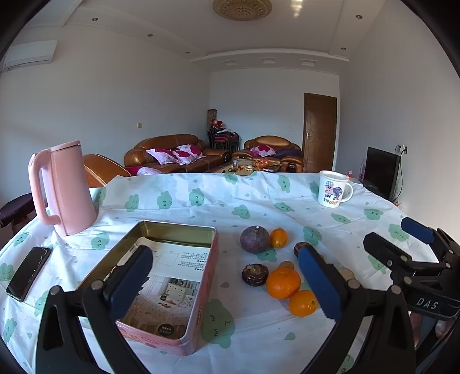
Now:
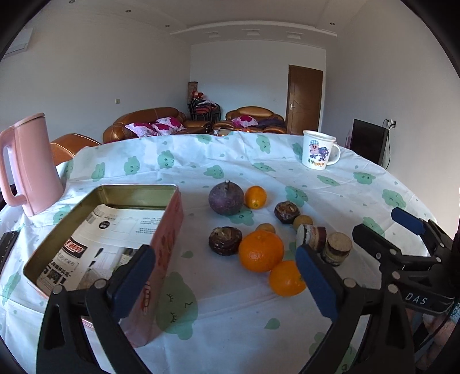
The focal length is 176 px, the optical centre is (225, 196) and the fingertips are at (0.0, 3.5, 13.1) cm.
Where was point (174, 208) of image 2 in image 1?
[214, 248]
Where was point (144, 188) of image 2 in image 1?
[184, 228]
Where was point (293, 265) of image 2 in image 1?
[308, 293]
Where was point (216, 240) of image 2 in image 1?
[249, 275]
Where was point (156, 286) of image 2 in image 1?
[203, 309]
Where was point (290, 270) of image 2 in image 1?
[305, 297]
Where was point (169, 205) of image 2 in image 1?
[212, 247]
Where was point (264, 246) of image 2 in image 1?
[286, 280]
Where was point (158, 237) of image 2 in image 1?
[206, 273]
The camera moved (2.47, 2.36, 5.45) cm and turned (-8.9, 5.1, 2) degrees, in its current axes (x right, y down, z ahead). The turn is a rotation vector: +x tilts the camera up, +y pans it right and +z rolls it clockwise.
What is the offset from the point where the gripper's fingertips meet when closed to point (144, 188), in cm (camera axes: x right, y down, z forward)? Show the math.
In image 1: (184, 228)
Lens distortion: too large to triangulate
Depth ≈ 24.1 cm
Right of the camera ≈ -12.0 cm
Down from the camera ≈ -1.2 cm
From the fingertips = (right, down, depth) - fingertips = (-12.0, -1.2, 24.1) - (0.0, 3.5, 13.1) = (-12.0, -4.7, 11.0) cm
Is that point where the fingertips would close? no
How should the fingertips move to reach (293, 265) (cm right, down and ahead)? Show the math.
In image 1: (308, 293)
Lens distortion: too large to triangulate
Depth ≈ 13.9 cm
Right of the camera ≈ 6.1 cm
Down from the camera ≈ 6.0 cm
From the fingertips = (right, down, depth) - fingertips = (6.1, 6.0, 13.9) - (0.0, 3.5, 13.1) = (6.1, 2.5, 0.8) cm
Is that point where the fingertips would close? no
